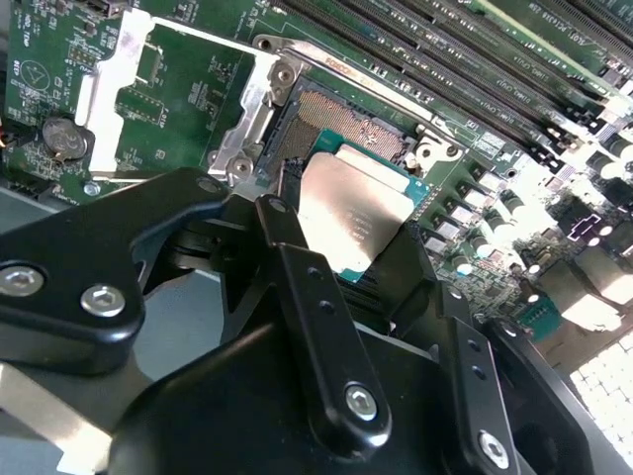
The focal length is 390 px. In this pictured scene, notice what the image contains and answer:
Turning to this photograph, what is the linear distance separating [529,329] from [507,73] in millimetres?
153

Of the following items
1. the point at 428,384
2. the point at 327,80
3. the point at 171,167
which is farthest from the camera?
the point at 171,167

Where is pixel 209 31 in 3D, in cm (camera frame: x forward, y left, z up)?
(15.5, 4.3, 8.2)

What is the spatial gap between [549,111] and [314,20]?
0.104 meters

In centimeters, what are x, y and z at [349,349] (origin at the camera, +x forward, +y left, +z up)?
(7.3, -0.6, -2.1)

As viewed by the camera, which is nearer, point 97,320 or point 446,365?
point 97,320

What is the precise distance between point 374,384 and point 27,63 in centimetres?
19.4

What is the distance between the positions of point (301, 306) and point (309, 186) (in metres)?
0.080

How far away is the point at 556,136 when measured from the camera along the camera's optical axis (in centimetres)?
16.6

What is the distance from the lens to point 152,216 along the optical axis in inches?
3.49

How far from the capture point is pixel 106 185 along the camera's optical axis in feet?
0.651

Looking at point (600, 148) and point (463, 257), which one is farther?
point (463, 257)

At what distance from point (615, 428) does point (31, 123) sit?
305mm

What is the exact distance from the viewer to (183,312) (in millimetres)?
193

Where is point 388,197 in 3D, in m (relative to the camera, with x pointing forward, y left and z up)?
(0.152, -0.028, 0.015)

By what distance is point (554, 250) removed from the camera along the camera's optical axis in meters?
0.207

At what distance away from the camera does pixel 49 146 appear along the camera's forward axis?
18.1 cm

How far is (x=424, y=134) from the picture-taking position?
0.172 m

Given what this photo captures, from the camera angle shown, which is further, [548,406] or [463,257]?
[463,257]

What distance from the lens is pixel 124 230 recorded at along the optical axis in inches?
3.19

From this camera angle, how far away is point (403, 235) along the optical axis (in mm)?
154

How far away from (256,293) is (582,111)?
0.153m

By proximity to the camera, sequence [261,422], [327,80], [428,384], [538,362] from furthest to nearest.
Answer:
[327,80] > [538,362] > [428,384] > [261,422]
